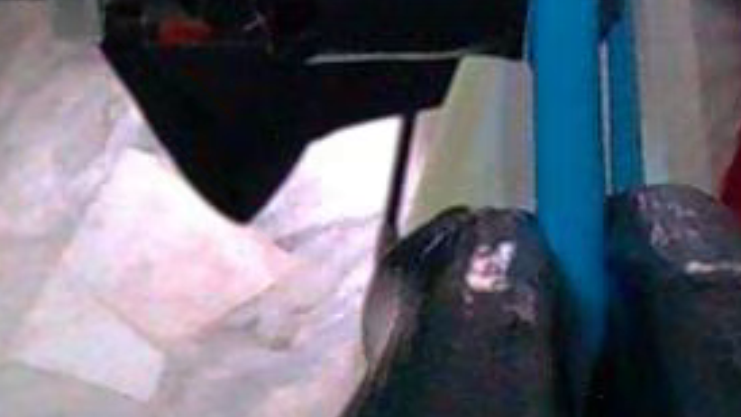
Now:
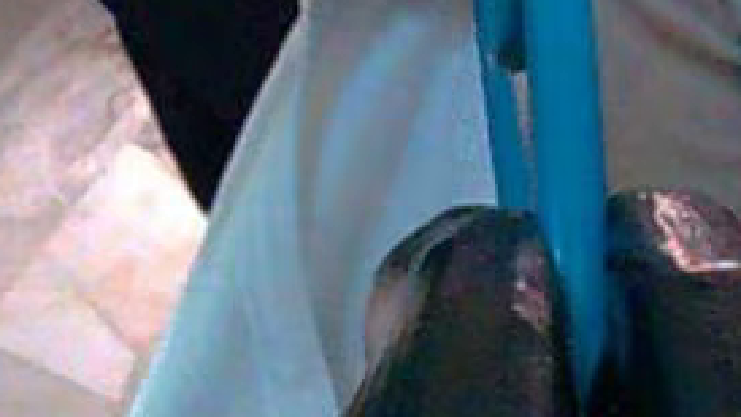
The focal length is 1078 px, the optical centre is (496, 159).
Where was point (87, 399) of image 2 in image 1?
[122, 403]
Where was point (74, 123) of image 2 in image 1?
[72, 135]
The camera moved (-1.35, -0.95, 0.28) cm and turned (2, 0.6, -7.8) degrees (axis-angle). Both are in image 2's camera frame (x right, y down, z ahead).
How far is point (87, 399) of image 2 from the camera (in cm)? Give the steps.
Same point in image 1: (122, 403)
Lens distortion: small
With the camera's turn undone = (122, 403) rotated by (-2, -0.6, 7.8) degrees = (74, 389)
Disparity in x = 74 − 87 = -13 px
Pixels from centre = 74 − 496 = -422 px
Depth = (focal length × move right − pixels from centre × move ahead) / disparity = (1078 × (-1.35) − (-422) × 0.28) / (-13) = (-1455.3 − (-118.16)) / (-13) = -1337.14 / (-13) = 102.9 cm
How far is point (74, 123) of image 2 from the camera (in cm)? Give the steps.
Same point in image 1: (72, 135)
Lens distortion: small
With the camera's turn undone = (72, 135) rotated by (-2, -0.6, 7.8) degrees = (64, 114)
Disparity in x = 64 − 74 = -10 px
Pixels from centre = 64 − 496 = -432 px
Depth = (focal length × move right − pixels from centre × move ahead) / disparity = (1078 × (-1.35) − (-432) × 0.28) / (-10) = (-1455.3 − (-120.96)) / (-10) = -1334.34 / (-10) = 133.4 cm
